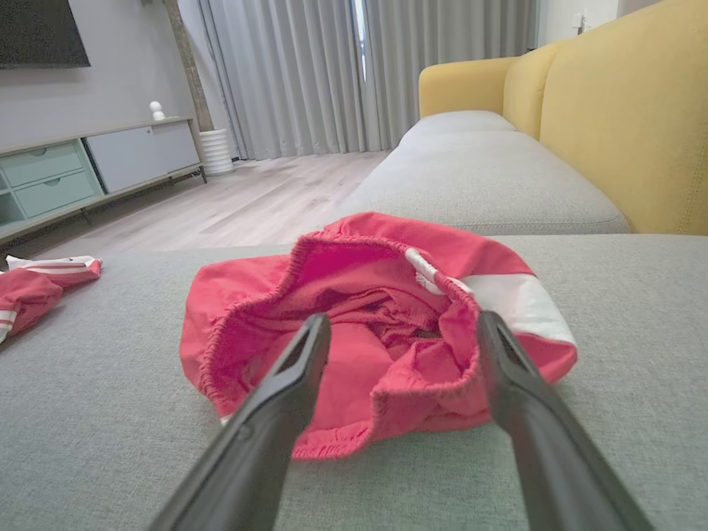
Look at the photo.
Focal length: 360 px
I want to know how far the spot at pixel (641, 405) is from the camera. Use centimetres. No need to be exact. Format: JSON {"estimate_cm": 18}
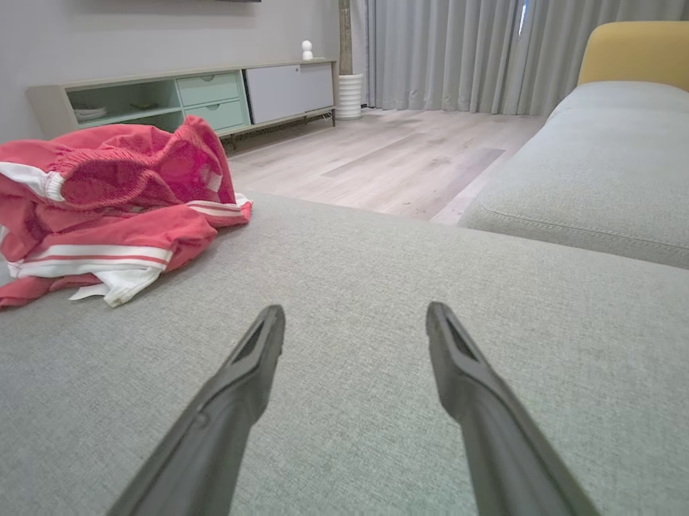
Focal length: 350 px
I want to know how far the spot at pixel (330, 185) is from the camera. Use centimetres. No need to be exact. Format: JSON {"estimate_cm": 175}
